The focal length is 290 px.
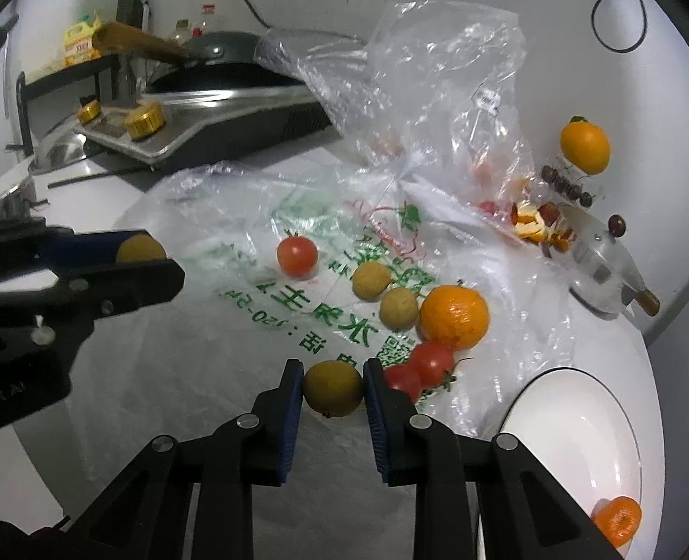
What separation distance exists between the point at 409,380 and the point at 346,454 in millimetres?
48

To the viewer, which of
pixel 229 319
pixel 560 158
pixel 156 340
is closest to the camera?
pixel 156 340

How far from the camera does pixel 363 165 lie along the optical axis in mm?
370

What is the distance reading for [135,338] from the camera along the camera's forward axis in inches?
5.22

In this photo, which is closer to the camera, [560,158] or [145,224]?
[145,224]

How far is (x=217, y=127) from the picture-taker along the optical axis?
0.726ft

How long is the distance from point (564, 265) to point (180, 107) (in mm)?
471

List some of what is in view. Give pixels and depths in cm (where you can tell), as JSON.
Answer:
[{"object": "white plate", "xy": [571, 434]}, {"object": "tomato", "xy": [296, 255], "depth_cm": 18.8}, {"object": "orange", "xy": [585, 144]}, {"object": "metal lid", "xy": [604, 270]}]

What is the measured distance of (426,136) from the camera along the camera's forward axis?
10.32 inches

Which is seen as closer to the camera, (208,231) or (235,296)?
(235,296)

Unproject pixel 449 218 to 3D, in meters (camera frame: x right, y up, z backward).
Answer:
(0.081, 0.048, -0.211)

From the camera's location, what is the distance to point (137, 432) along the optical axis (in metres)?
0.098

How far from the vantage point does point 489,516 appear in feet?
0.155

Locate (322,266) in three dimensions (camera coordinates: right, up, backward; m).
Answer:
(-0.016, 0.010, -0.211)

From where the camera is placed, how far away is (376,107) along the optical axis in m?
0.304

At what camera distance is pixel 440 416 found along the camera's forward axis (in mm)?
141

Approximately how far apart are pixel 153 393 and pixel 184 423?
0.079 ft

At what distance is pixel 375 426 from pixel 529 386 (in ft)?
0.327
